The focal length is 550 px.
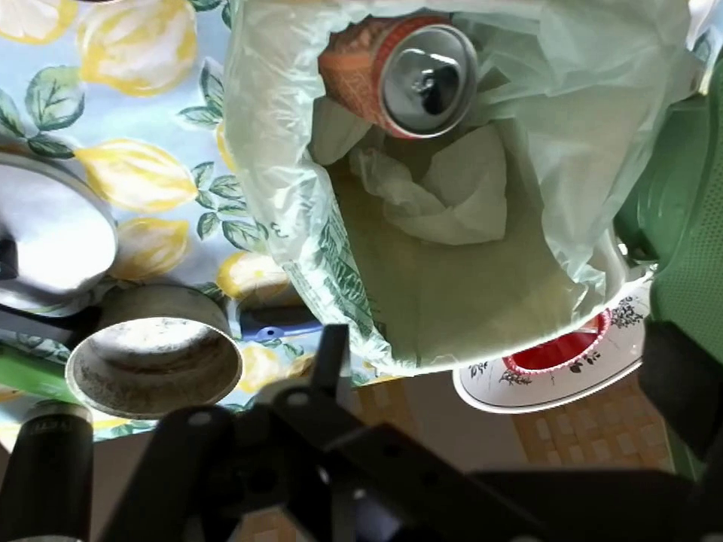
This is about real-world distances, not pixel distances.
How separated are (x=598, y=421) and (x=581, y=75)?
3.349ft

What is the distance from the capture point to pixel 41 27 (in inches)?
15.14

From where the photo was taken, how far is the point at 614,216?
317mm

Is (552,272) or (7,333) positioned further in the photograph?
(7,333)

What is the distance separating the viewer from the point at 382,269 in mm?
448

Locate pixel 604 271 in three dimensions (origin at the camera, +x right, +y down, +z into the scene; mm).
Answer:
(151, 0, 335)

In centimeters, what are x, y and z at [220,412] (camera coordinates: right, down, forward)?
(-2.8, 2.8, 11.1)

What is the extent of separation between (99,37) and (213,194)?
15.1 cm

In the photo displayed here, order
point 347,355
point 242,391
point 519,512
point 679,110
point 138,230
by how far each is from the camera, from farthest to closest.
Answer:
point 242,391 > point 138,230 > point 679,110 > point 347,355 > point 519,512

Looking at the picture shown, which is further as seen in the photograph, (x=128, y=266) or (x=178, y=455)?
(x=128, y=266)

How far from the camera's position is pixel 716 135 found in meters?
0.242

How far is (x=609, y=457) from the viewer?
106.0cm

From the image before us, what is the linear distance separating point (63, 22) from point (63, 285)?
0.739ft

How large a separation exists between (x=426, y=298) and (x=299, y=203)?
0.180 meters

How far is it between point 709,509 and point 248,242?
1.670ft

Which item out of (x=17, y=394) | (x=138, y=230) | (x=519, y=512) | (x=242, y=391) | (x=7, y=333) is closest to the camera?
(x=519, y=512)

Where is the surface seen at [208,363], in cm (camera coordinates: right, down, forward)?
(-17.4, 10.5, 64.2)

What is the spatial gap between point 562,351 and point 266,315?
0.400 metres

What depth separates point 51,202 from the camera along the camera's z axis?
0.452 meters

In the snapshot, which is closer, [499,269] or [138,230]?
[499,269]

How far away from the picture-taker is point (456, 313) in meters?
0.410

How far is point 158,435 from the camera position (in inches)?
4.12

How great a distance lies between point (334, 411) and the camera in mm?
111
